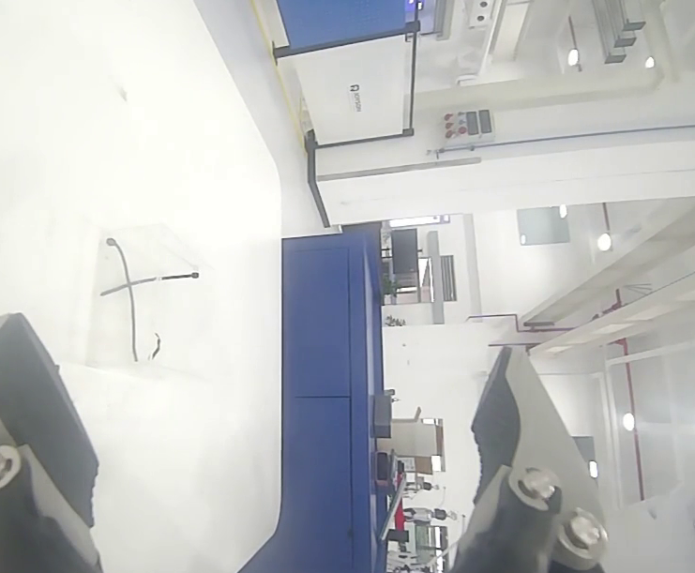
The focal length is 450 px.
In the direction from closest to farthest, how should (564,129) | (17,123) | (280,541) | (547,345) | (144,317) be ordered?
(17,123)
(144,317)
(280,541)
(564,129)
(547,345)

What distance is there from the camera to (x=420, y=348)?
7.537 m

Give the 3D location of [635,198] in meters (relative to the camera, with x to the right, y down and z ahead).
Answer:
(2.949, -0.895, 5.094)

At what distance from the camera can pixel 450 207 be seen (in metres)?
5.269

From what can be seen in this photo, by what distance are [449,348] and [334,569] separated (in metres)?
7.043

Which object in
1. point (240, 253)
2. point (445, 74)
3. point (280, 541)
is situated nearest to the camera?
point (240, 253)

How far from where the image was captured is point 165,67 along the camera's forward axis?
386 mm

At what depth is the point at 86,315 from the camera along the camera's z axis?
0.256 meters

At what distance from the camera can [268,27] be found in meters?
3.582

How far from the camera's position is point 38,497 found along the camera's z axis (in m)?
0.066

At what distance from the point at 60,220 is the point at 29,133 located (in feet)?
0.158

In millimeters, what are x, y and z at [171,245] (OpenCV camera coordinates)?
(-151, -37, 375)

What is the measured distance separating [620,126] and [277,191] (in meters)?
4.845

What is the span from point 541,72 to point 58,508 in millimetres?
6445

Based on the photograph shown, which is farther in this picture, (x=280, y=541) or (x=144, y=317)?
(x=280, y=541)

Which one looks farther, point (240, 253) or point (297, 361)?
point (297, 361)

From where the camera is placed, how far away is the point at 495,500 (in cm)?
8.3

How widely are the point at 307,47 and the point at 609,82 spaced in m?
2.915

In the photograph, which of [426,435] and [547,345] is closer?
[426,435]

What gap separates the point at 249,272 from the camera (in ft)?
1.976

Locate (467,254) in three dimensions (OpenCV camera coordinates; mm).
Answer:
(1857, -483, 7464)

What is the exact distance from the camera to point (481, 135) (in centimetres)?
472.5

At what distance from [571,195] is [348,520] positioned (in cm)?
511.0
